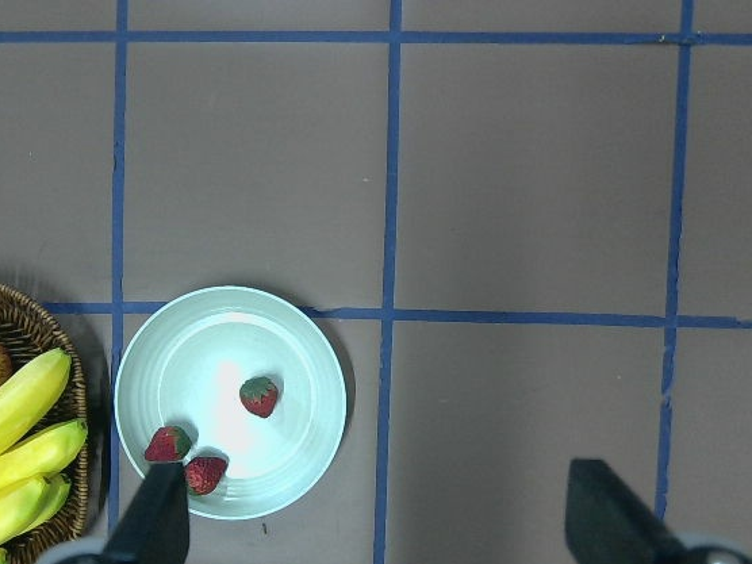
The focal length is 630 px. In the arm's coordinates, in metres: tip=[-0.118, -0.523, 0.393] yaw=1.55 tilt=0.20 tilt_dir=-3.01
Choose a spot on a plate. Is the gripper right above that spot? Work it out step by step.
Plate: pixel (225, 332)
Going straight down, the gripper lands at: (368, 362)
Error right in the image ≈ -0.123 m
Error up in the image ≈ 0.027 m
Image right, in the arm's axes = (cos(yaw), sin(yaw)) = (cos(1.55), sin(1.55)) = (0.021, 1.000)
Image up, in the arm's axes = (-sin(yaw), cos(yaw)) = (-1.000, 0.021)
Move = error right · image right + error up · image up = -0.123 · (0.021, 1.000) + 0.027 · (-1.000, 0.021) = (-0.030, -0.122) m
New position = tip + move = (-0.118, -0.523) + (-0.030, -0.122) = (-0.148, -0.645) m
Length of the move = √((-0.030)² + (-0.122)²) = 0.126 m
Lined up (within 0.02 m)? 0.126 ≥ 0.02, so no
